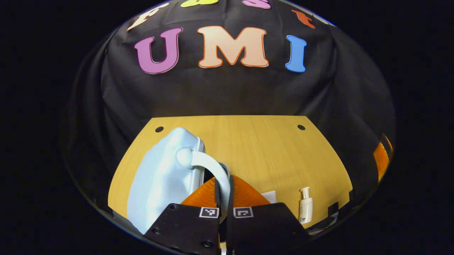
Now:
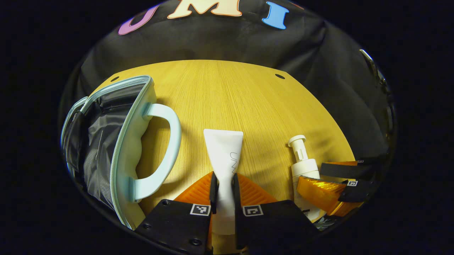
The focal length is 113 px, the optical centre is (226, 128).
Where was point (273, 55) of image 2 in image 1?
[296, 102]
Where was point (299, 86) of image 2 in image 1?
[317, 139]
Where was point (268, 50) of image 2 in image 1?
[289, 99]
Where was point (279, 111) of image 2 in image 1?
[297, 185]
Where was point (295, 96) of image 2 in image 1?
[313, 159]
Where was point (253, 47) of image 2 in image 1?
[275, 99]
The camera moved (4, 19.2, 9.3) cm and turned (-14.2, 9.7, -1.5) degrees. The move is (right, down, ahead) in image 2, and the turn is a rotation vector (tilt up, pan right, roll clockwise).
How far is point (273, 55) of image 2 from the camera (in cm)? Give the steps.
In image 1: (296, 102)
Lens distortion: too large to triangulate
Depth ~ 52.1 cm
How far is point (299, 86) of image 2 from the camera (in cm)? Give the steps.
In image 1: (317, 139)
Lens distortion: too large to triangulate
Depth ~ 44.8 cm
